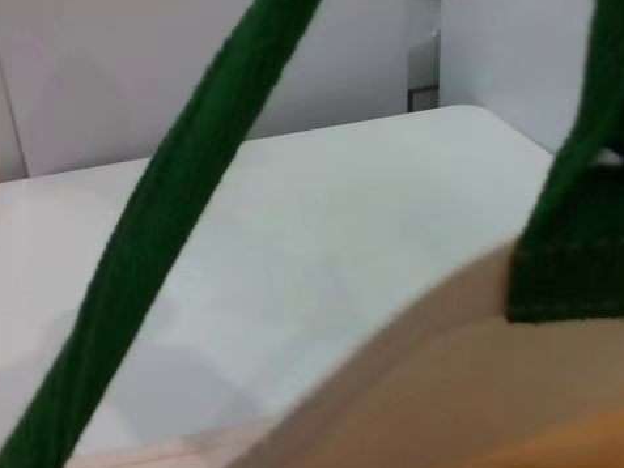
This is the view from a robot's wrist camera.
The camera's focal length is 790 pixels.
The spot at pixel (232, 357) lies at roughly 46.6 cm from the camera.
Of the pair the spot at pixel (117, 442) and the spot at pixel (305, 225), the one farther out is the spot at pixel (305, 225).
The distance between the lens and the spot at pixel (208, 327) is 49.1 cm.
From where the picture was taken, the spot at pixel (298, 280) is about 53.4 cm away.
